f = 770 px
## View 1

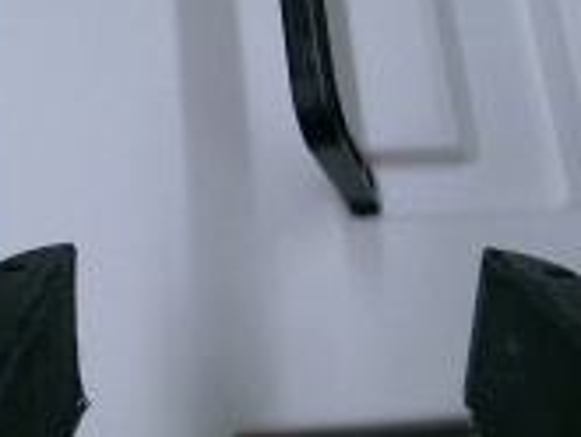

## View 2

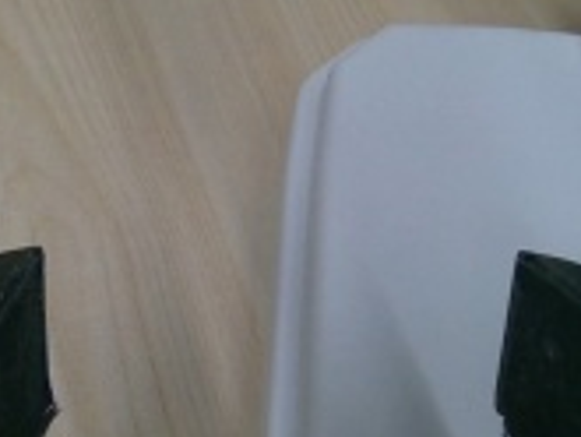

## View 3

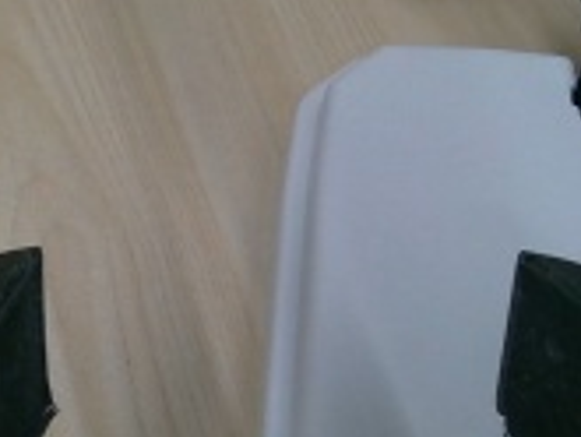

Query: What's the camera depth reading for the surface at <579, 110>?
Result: 165 millimetres
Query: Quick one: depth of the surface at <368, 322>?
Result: 141 millimetres
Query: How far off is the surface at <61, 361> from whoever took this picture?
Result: 158 millimetres
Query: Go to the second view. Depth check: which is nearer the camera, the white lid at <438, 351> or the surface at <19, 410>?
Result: the surface at <19, 410>
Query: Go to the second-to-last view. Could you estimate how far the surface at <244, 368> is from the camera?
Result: 153 millimetres
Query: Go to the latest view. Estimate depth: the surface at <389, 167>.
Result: 156 millimetres
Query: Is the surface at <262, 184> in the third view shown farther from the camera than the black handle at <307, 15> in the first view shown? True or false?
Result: true
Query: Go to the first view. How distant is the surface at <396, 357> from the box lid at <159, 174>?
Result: 63 millimetres
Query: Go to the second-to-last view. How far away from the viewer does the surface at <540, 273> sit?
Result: 93 millimetres
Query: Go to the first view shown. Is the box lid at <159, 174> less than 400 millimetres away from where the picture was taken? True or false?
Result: true
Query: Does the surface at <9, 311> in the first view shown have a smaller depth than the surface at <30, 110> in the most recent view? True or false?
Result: true
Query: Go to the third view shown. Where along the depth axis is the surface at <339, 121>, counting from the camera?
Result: 160 millimetres
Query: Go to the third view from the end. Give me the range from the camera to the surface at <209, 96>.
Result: 172 millimetres
